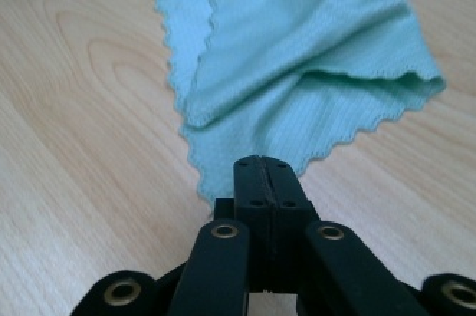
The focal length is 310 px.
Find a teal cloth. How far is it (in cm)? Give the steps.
Position in the image: (294, 69)
Edges: (176, 103), (420, 35)
Span in the image = sqrt((420 - 176)^2 + (103 - 35)^2) = 253 px
True span: about 11.8 cm
Depth = focal length * true span / span in the image = 310 * 11.8 / 253 = 14.5 cm
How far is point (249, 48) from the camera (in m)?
0.15
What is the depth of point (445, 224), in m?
0.11
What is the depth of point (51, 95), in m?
0.14
